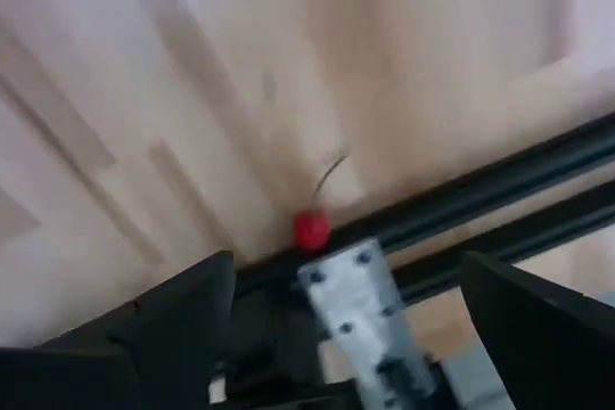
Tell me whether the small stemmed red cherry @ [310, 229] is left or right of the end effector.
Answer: Left.
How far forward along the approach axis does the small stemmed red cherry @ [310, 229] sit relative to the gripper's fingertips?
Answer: ~4.1 in.
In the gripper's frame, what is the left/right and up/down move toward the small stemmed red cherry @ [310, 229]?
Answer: Left 0.7 in and down 1.4 in.
